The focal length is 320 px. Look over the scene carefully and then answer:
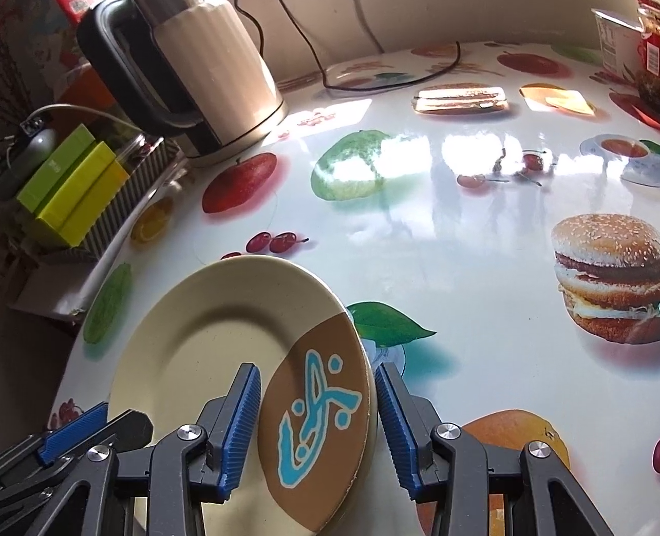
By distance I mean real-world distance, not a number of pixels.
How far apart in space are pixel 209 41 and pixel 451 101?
24.2 cm

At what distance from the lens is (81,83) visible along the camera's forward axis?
1.050ft

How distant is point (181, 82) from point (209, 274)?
232 millimetres

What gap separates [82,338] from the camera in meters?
0.242

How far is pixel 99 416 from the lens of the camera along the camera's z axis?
131 millimetres

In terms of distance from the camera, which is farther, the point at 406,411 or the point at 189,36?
the point at 189,36

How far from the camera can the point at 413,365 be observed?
0.132m

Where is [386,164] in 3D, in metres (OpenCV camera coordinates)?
(0.042, -0.077, 0.222)

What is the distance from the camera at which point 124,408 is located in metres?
0.134

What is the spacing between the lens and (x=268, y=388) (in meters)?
0.123

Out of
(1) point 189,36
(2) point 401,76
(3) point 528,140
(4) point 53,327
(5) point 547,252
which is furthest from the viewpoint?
(4) point 53,327

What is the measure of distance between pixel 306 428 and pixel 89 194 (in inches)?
17.27

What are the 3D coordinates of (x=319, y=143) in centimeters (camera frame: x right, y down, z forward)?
(-0.9, -11.4, 27.4)

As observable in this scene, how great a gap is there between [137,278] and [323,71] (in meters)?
0.392

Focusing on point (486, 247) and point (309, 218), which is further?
point (309, 218)

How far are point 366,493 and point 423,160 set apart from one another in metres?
0.206

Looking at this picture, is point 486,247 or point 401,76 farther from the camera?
point 401,76

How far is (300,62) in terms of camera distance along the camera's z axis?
0.457 meters

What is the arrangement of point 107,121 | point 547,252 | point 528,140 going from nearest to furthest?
point 547,252 < point 528,140 < point 107,121

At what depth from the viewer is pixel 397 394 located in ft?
0.310

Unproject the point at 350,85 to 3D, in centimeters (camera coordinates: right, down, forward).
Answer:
(2.7, -23.0, 35.0)

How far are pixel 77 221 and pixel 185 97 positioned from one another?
0.238m

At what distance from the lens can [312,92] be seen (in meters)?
0.374
